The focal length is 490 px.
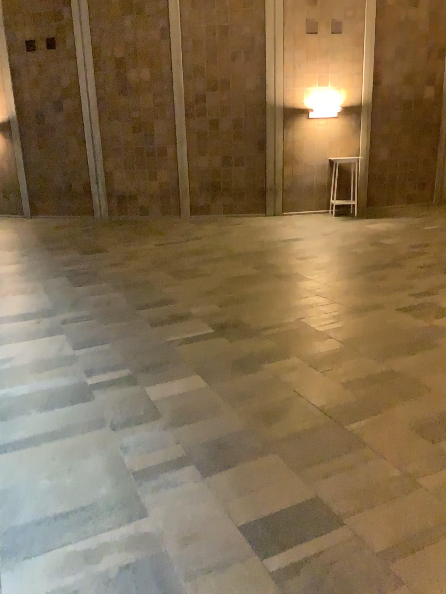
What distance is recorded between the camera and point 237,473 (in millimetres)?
2387

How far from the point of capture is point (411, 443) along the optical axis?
256cm

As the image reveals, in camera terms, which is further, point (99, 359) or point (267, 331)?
point (267, 331)

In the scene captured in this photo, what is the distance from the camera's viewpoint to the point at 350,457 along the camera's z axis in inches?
97.6

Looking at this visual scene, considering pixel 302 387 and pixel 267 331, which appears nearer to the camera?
pixel 302 387

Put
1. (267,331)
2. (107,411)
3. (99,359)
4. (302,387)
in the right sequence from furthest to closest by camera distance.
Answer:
(267,331), (99,359), (302,387), (107,411)

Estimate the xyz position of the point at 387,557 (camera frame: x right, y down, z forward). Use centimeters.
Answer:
(63, 102, 188)

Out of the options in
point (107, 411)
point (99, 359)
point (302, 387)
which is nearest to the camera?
point (107, 411)

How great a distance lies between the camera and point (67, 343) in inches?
161

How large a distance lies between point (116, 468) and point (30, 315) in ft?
9.07

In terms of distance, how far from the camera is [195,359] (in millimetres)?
3715

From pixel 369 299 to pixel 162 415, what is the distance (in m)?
2.80

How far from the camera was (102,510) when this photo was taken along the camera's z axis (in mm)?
2168

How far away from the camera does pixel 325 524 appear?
2049 mm

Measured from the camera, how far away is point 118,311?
15.9 feet

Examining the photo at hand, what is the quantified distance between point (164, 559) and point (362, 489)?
0.94m

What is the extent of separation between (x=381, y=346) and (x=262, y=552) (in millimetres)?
2282

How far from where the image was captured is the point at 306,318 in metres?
4.49

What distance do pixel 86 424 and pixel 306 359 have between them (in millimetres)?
1637

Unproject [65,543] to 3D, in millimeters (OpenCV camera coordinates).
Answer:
(-635, 1023, 1994)

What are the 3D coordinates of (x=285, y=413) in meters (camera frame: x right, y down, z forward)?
(0.38, 0.73, 2.92)

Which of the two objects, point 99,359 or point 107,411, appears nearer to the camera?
point 107,411

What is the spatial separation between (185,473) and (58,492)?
0.60 metres
